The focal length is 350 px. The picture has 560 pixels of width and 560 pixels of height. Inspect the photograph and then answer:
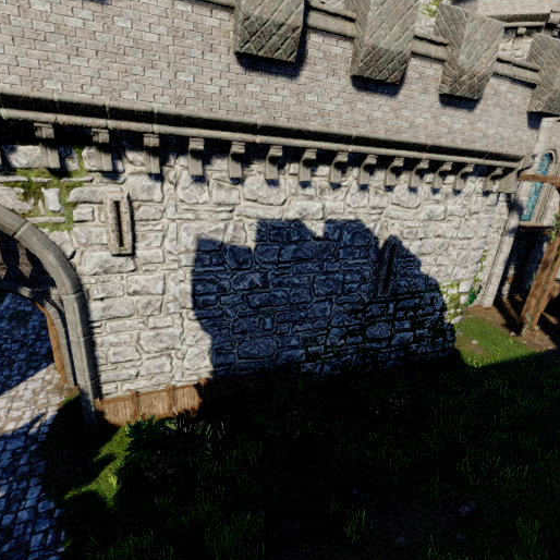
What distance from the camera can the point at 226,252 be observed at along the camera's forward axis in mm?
9853

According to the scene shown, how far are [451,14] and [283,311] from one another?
9.37 meters

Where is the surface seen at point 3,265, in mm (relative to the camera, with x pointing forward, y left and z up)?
(8385, 6578, 318)

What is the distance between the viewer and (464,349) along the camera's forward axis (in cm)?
1631

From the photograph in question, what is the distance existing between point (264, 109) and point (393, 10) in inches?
147

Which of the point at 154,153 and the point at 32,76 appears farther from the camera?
the point at 154,153

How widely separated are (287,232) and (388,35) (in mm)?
5279

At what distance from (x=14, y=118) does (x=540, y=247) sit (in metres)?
25.5

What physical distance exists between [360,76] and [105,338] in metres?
9.37

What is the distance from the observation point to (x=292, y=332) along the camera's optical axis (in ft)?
38.4

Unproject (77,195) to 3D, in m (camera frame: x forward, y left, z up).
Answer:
(8.02, 4.55, 1.87)

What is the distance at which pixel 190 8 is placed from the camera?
7.37 meters

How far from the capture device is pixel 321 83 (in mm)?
8891

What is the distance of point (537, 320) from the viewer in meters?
18.8

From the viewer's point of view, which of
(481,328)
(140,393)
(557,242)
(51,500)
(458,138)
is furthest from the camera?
(481,328)

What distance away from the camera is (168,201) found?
8804mm

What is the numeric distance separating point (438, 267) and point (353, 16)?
8.63 meters

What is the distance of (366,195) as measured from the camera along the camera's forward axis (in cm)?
1107

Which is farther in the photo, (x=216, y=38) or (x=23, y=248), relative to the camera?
(x=23, y=248)

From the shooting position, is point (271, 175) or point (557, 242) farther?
point (557, 242)

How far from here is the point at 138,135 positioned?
8121mm

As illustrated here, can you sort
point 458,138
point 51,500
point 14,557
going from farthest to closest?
point 458,138, point 51,500, point 14,557

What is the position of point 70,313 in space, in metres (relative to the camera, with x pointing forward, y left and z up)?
(8.54, 5.14, -0.84)
